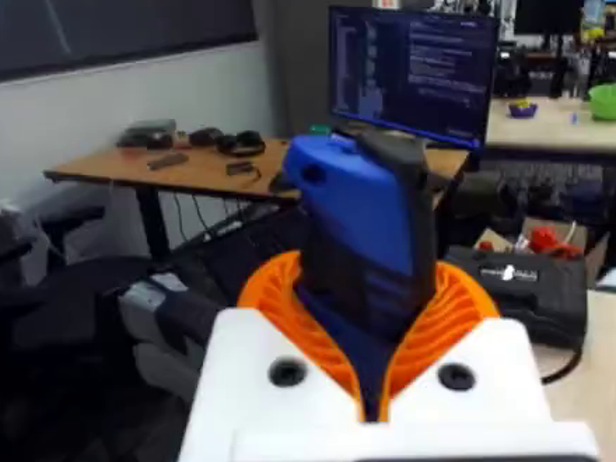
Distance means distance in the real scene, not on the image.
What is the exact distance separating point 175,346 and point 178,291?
58 mm

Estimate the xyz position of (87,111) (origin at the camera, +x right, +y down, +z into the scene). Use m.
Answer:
(-1.090, -0.598, 2.659)

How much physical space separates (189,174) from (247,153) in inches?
11.53

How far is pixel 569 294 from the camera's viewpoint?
0.73m

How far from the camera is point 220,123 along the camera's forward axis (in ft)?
11.53

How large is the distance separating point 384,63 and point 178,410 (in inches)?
61.59

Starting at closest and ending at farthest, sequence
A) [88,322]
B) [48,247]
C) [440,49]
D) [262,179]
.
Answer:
[440,49], [88,322], [262,179], [48,247]

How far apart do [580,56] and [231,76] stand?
4.00 meters

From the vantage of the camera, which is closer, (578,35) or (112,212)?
(112,212)

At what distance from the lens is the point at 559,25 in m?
5.32

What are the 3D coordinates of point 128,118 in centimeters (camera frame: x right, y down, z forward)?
(-96.5, -61.1, 286.9)

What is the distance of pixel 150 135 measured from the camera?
260.7cm

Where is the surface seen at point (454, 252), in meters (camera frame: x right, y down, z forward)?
(0.265, 0.039, 0.909)

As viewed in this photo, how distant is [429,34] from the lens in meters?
1.50

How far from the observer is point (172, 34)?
3097mm

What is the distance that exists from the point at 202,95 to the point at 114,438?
214.1cm

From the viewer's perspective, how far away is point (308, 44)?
363.9cm

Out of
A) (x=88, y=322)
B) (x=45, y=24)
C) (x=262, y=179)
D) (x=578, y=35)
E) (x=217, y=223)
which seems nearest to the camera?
(x=88, y=322)

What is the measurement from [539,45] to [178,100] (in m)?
4.32

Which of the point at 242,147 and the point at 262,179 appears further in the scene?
the point at 242,147

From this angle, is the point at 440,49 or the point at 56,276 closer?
the point at 440,49

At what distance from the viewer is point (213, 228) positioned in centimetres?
361.1

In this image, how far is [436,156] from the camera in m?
1.90
